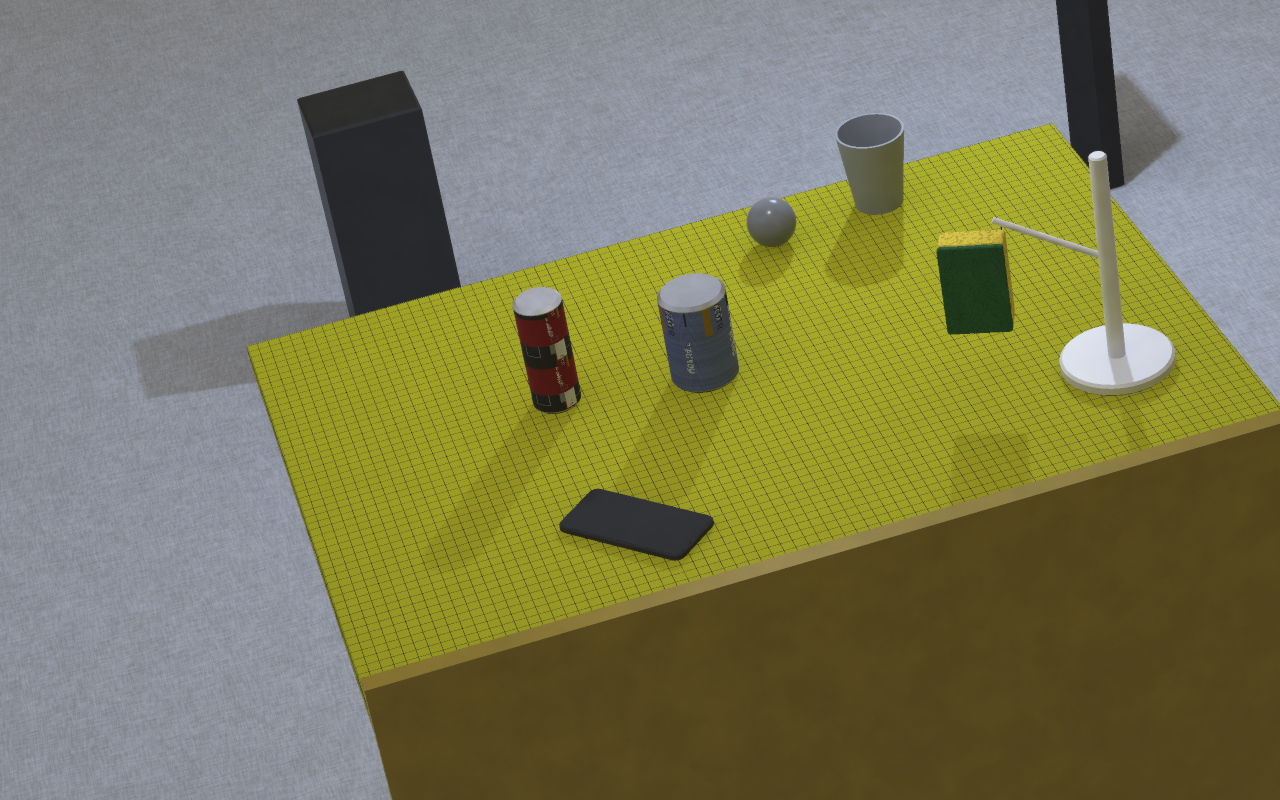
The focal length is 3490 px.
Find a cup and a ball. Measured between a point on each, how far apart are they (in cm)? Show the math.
Cup: pixel (873, 161), depth ≈ 394.0 cm
Ball: pixel (771, 222), depth ≈ 393.0 cm
Difference in the image plane ≈ 13.5 cm
Depth difference = 394.0 − 393.0 = 1.0 cm
Straight-line distance = √(difference in the image plane² + depth difference²) = √(13.5² + 1.0²) = 13.5 cm
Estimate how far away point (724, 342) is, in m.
3.718
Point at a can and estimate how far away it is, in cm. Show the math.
Pixel: (698, 333)
Opposite edges: (687, 274), (709, 391)
Span in pixels = √((709 − 687)² + (391 − 274)²) = 119 px
Real span ≈ 12.7 cm
Distance from the camera = focal length × real span / span in pixels = 3490 × 12.7 / 119 = 372.5 cm
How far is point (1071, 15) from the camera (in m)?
5.316
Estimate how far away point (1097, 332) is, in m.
3.695
